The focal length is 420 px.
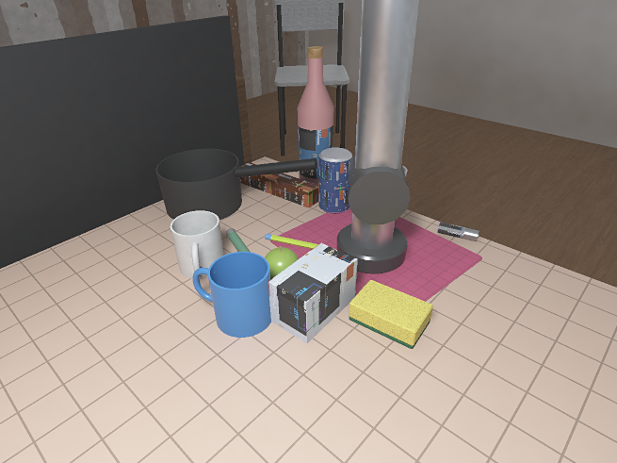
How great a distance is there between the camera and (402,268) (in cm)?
72.6

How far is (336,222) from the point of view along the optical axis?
853mm

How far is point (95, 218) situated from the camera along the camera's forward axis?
94.8 cm

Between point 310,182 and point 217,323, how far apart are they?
40.6 centimetres

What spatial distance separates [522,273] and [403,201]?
25.0 centimetres

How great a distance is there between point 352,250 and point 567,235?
1608mm

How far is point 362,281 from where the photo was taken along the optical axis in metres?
0.698

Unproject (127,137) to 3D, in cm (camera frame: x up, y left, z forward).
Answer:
(21.2, 40.7, 93.7)

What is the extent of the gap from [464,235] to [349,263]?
0.954 feet

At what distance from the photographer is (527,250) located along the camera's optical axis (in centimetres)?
181.9

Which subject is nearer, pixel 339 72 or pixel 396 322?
pixel 396 322

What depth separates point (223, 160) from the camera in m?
0.943

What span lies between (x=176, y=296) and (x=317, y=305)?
0.805 ft

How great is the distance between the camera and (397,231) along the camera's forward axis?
2.488 ft

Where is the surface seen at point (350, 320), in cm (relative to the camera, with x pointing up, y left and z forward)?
(-13.0, -6.2, 62.2)

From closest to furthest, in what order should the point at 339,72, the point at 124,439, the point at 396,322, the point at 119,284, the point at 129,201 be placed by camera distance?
the point at 124,439 → the point at 396,322 → the point at 119,284 → the point at 129,201 → the point at 339,72

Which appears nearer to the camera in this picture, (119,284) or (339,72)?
(119,284)

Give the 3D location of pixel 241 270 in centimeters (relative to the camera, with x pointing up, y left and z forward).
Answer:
(-5.9, 10.1, 63.6)

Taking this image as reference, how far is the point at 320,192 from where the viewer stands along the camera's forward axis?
0.869 m

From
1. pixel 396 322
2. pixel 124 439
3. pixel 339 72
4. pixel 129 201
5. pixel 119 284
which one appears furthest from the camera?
pixel 339 72

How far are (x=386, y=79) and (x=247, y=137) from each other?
1.665 meters

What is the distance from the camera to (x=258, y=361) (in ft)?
1.844
